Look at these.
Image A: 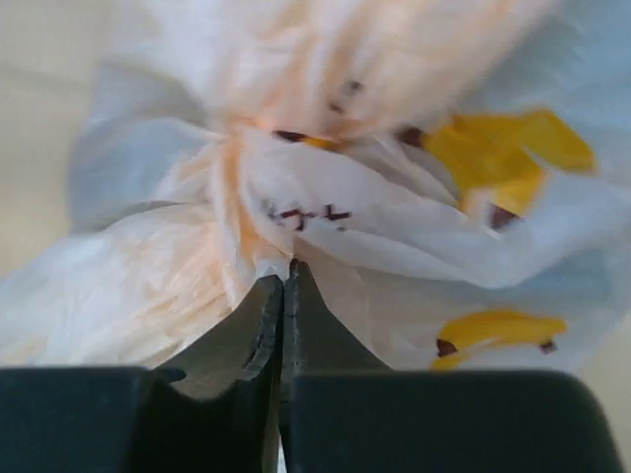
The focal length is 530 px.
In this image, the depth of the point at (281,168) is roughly 15.8 centimetres.
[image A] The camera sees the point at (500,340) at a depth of 19.7 centimetres.
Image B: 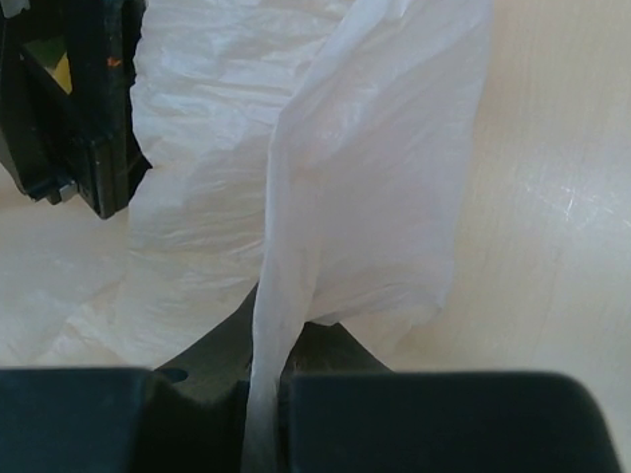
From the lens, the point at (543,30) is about 22.8 centimetres away.
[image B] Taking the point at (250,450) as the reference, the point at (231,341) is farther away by 3.3 centimetres.
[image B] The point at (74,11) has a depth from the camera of 12.5 centimetres.
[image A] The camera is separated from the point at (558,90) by 18.6 centimetres.
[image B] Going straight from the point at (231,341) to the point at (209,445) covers 4.1 centimetres.
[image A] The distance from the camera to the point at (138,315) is 17.3 centimetres.
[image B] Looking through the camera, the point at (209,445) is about 5.0 centimetres away.
